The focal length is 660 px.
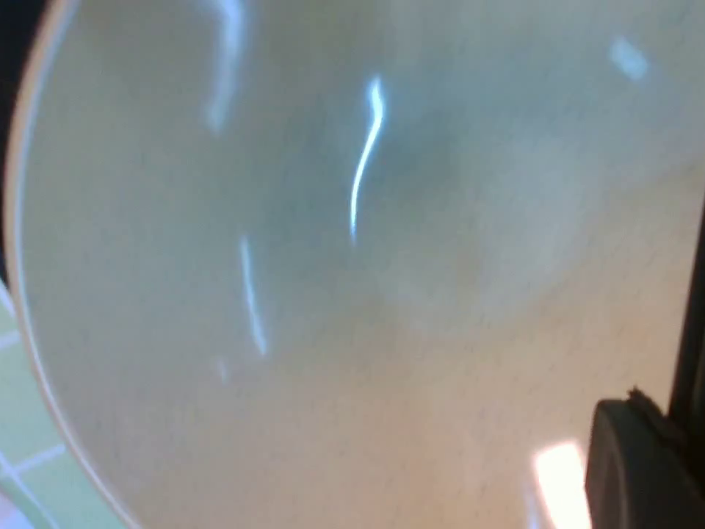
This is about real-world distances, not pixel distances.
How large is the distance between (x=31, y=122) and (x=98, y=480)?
0.324 ft

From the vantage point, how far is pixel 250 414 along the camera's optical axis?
0.718ft

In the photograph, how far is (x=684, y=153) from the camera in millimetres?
215

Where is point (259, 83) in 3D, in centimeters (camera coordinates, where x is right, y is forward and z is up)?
(-2.6, 19.6, 5.2)

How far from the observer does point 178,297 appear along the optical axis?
0.209 m

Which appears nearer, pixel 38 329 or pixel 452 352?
pixel 38 329

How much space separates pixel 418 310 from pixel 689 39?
0.410 feet

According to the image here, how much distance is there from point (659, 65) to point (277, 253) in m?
0.136

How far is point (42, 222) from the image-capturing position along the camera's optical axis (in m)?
0.178

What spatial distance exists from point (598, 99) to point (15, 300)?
0.590 feet

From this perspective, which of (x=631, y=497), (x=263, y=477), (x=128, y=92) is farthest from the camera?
(x=263, y=477)

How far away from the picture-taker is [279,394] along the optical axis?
0.734 feet

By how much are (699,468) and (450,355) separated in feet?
0.520

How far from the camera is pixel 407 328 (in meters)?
0.243

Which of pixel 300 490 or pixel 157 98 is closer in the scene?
pixel 157 98

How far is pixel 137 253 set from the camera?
0.199 meters

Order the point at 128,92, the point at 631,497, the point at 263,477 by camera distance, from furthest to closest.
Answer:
the point at 263,477 > the point at 128,92 > the point at 631,497

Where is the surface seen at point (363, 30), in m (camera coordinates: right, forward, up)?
(0.004, 0.200, 0.070)

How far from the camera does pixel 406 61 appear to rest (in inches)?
8.17

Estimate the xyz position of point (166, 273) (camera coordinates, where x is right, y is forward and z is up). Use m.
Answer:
(-0.055, 0.206, -0.003)

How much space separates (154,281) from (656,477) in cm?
15.7

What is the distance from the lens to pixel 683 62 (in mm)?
204
